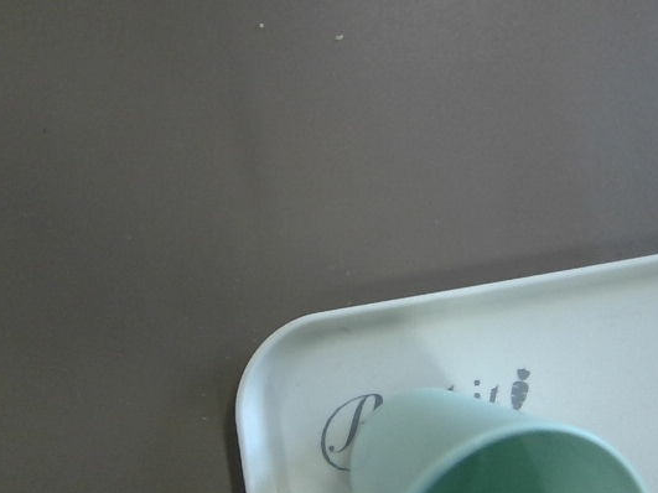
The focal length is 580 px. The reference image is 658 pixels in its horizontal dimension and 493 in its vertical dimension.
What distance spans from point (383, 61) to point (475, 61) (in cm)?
3.9

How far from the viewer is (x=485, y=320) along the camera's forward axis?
0.232 metres

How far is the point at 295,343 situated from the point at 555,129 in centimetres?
14.0

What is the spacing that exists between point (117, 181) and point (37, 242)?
3.6 centimetres

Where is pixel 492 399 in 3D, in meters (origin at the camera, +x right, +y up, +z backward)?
(0.066, -0.062, -0.230)

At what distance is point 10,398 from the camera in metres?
0.214

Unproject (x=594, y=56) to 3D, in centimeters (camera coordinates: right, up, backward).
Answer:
(11.4, 8.2, -24.4)

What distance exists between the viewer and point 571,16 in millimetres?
244

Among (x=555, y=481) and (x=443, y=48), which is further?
(x=443, y=48)

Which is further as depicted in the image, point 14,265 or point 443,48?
point 443,48

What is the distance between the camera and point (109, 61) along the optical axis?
224 mm

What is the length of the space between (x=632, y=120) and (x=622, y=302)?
0.078m

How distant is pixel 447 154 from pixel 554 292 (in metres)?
0.072

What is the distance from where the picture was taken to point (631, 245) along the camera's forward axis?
241 millimetres

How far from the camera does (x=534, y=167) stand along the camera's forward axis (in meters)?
0.239

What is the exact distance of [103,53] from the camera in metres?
0.224

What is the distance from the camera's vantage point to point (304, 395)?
22.3 cm

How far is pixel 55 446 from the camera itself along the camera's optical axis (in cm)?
21.5

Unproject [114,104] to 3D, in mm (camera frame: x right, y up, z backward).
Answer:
(-82, 55, -223)

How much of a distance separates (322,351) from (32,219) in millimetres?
120
